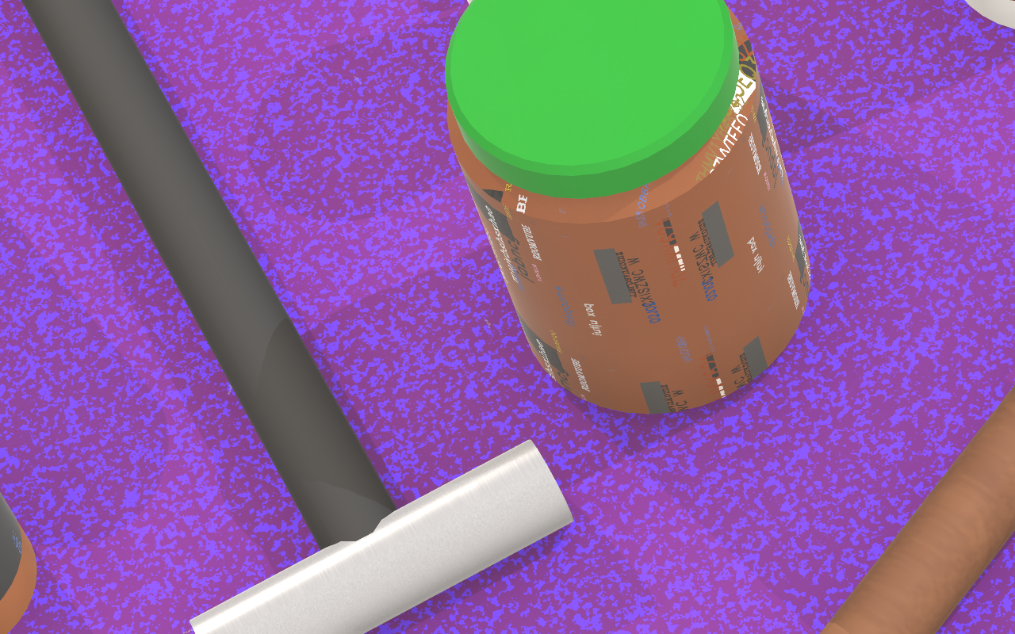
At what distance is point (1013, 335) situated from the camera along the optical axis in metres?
1.23

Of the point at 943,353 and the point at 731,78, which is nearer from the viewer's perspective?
the point at 731,78

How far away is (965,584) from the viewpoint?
1.17 meters

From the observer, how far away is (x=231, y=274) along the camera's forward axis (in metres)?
1.27

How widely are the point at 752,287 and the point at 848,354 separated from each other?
50mm

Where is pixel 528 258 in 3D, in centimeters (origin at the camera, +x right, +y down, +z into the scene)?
(0.6, -1.6, 118.2)

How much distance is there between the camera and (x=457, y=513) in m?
1.21

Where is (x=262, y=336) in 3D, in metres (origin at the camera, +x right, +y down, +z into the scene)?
(-0.072, 0.006, 1.255)

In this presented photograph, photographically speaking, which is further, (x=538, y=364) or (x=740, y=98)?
(x=538, y=364)

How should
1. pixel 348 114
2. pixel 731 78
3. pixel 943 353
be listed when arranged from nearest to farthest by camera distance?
1. pixel 731 78
2. pixel 943 353
3. pixel 348 114

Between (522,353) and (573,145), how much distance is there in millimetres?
134

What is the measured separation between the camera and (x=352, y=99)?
1328mm

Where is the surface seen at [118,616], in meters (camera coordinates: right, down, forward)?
(-0.113, 0.087, 1.243)

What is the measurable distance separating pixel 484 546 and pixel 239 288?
11.9 centimetres

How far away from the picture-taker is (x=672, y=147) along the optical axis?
1140 millimetres

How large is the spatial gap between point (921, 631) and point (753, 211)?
125mm

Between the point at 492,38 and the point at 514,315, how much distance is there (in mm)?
128

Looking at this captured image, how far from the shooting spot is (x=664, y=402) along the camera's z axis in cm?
122.9

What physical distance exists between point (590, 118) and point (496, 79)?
0.03m

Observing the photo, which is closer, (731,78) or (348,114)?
(731,78)

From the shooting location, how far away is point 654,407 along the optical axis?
123.2cm

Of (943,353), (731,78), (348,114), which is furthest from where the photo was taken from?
(348,114)

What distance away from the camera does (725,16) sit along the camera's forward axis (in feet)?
3.79
